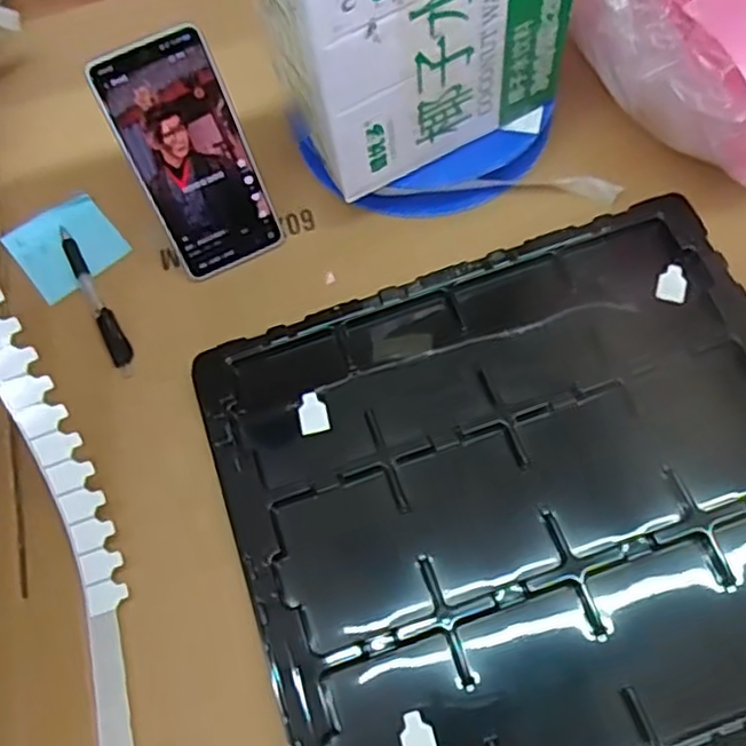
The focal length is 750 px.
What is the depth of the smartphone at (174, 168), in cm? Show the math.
Edges: (138, 42), (237, 264)
Physical size across the line of sight: about 16.9 cm
Size in the image = sqrt((237 - 138)^2 + (264 - 42)^2) = 243 px
Depth = focal length * physical size / size in the image = 750 * 16.9 / 243 = 52.2 cm
